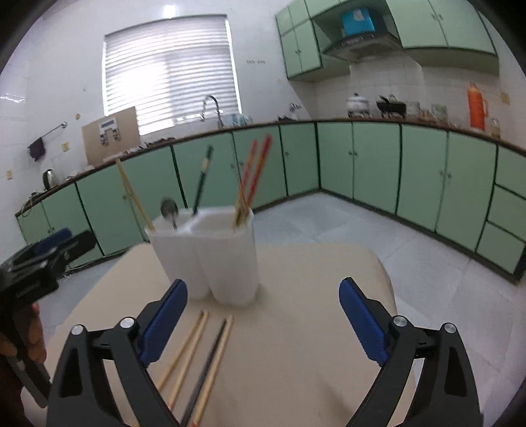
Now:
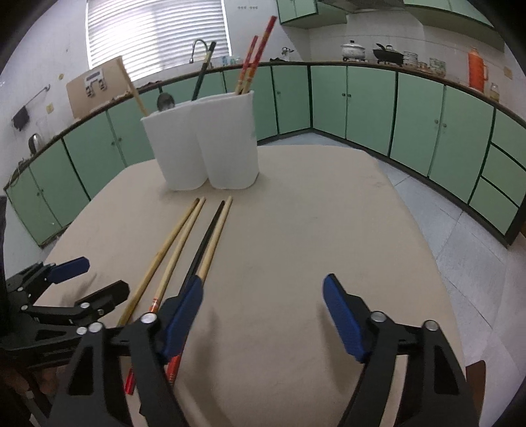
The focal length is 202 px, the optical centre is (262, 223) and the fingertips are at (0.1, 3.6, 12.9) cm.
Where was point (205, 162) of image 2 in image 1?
[208, 280]
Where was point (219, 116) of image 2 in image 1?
[218, 252]
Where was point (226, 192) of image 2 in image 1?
[227, 309]
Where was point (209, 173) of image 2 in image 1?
[212, 287]
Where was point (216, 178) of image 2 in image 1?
[218, 295]
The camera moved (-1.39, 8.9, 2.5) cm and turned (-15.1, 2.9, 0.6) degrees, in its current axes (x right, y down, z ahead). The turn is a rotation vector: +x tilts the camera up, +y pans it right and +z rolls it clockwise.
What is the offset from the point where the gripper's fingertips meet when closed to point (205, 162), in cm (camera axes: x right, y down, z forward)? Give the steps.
In image 1: (208, 280)
Lens distortion: too large to triangulate
Depth by eye ≈ 24.8 cm
Right of the camera ≈ -7.4 cm
Down from the camera ≈ -8.0 cm
Offset = (right, down, depth) − fingertips = (-7.4, -8.0, 24.8) − (0.1, 3.6, 12.9) = (-7.5, -11.6, 11.9) cm
Is that point where the fingertips would close? no
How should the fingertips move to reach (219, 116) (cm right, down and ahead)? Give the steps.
In image 1: (218, 252)
Lens distortion: too large to triangulate
Depth by eye ≈ 19.3 cm
Right of the camera ≈ -4.7 cm
Down from the camera ≈ -11.6 cm
Offset = (right, down, depth) − fingertips = (-4.7, -11.6, 19.3) − (0.1, 3.6, 12.9) = (-4.8, -15.2, 6.4) cm
Is that point where the fingertips would close? no
